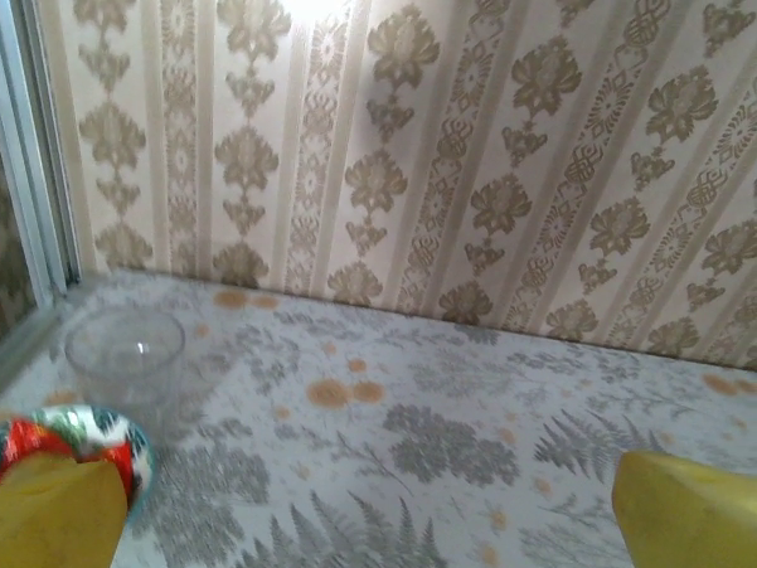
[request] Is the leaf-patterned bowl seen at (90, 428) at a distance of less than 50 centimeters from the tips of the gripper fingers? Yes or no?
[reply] yes
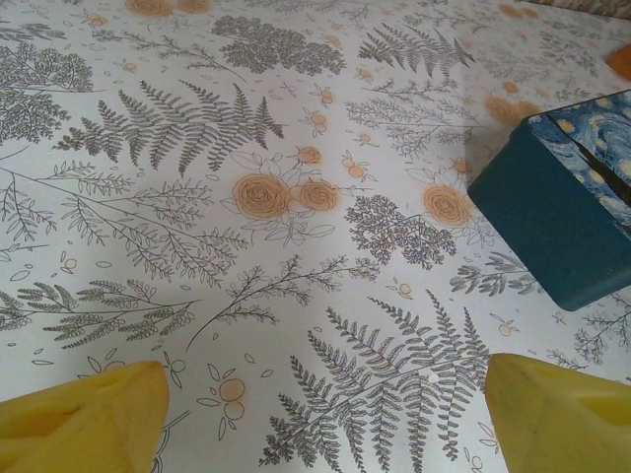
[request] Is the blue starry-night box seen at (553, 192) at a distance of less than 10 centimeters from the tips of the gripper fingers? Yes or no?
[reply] no
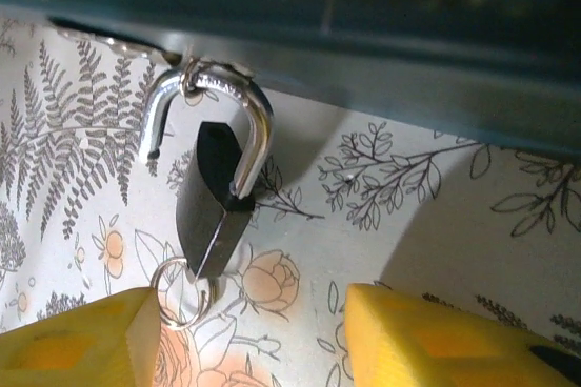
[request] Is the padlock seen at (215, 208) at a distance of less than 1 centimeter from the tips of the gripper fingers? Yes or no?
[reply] no
